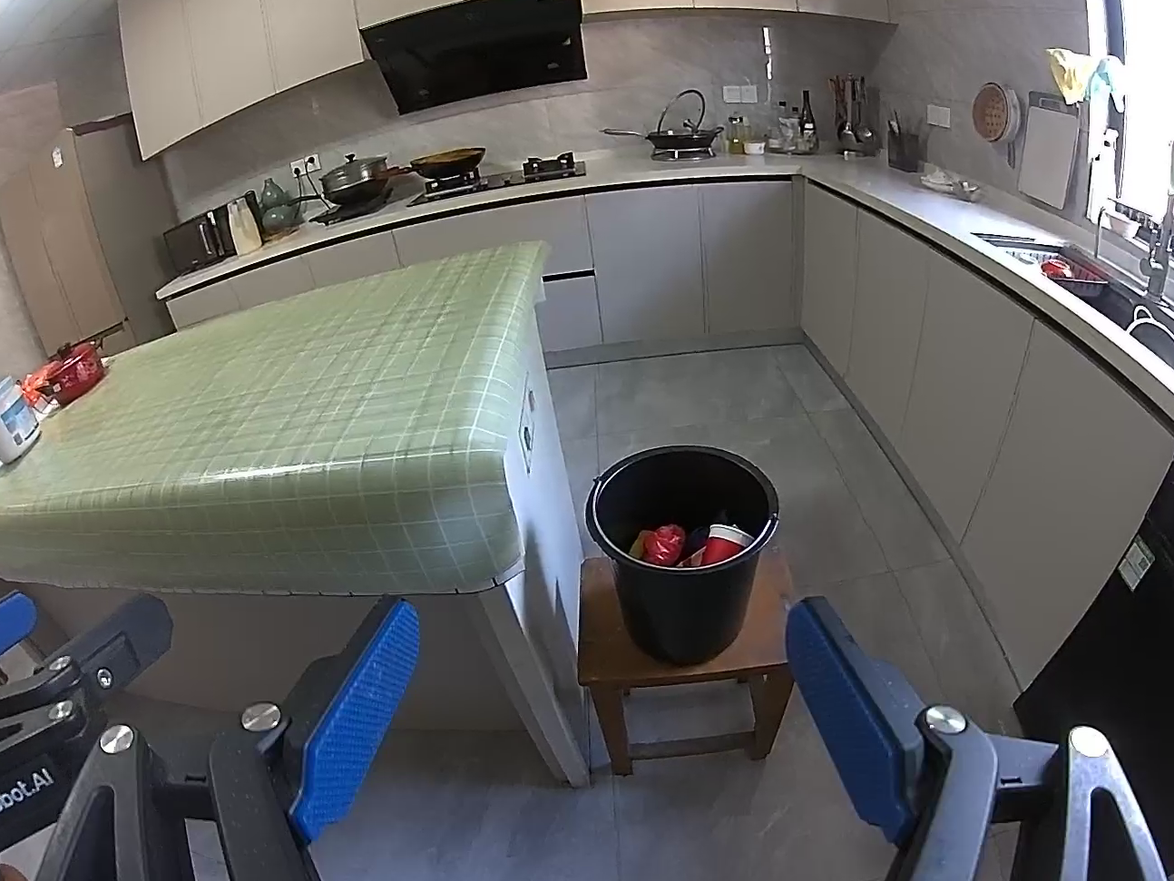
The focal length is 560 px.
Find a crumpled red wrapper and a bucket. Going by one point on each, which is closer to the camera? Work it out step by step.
Crumpled red wrapper: at (662, 542), depth ≈ 76.1 cm
Bucket: at (679, 601), depth ≈ 66.7 cm
Compare the depths: 66.7 < 76.1
Closer to the camera: bucket
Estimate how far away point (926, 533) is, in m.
1.408
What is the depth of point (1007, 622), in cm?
102.3
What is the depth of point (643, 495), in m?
0.807
